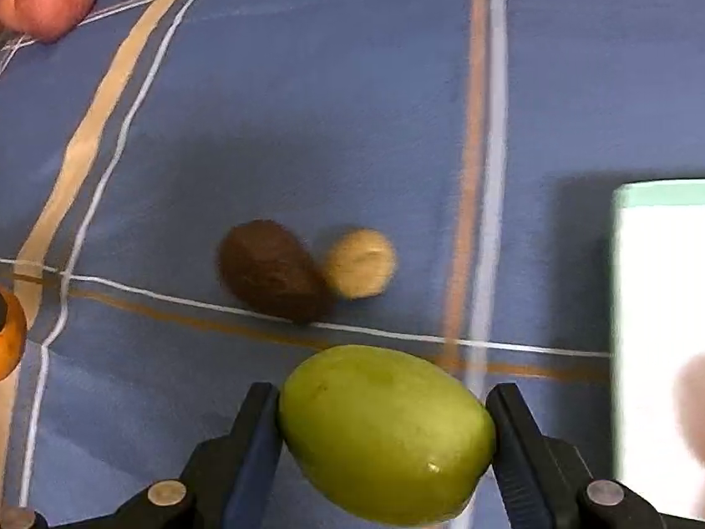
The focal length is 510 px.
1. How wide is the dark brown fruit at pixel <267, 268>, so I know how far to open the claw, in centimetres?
Roughly 2.9 cm
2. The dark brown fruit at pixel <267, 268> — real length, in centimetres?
Roughly 4.5 cm
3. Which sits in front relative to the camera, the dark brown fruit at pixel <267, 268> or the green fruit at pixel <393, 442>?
The green fruit
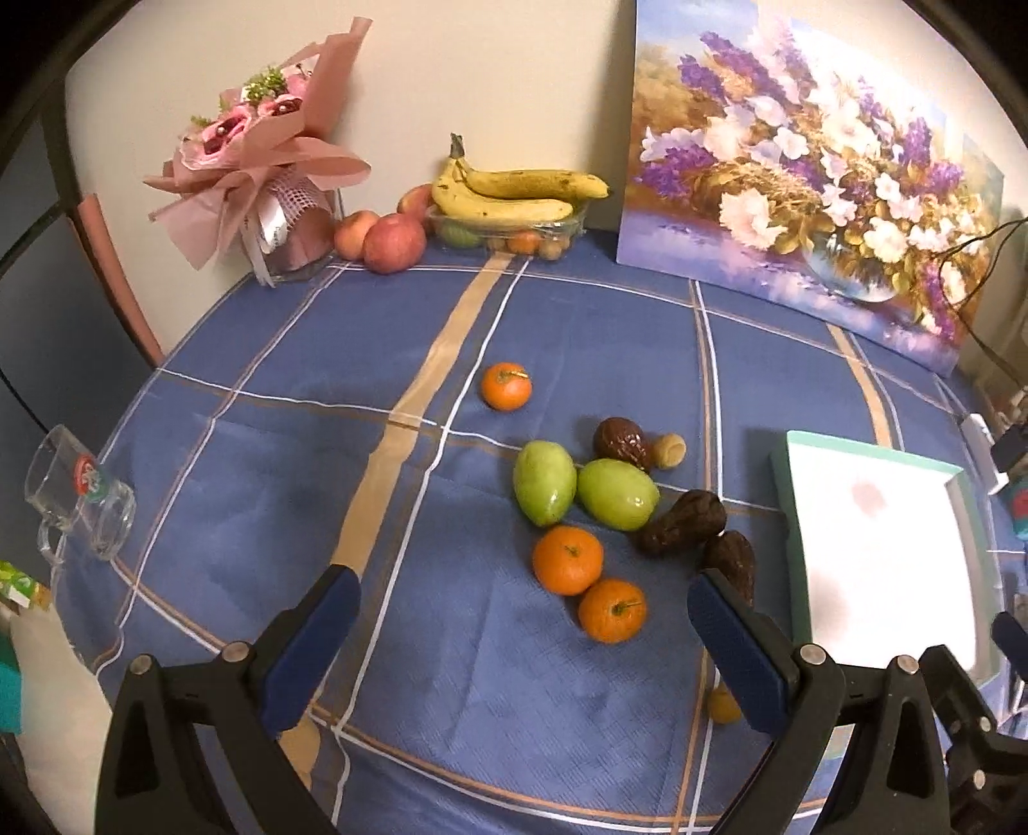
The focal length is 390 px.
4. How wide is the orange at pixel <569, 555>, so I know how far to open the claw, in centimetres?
Roughly 3.8 cm
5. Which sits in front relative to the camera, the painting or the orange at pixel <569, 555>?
The orange
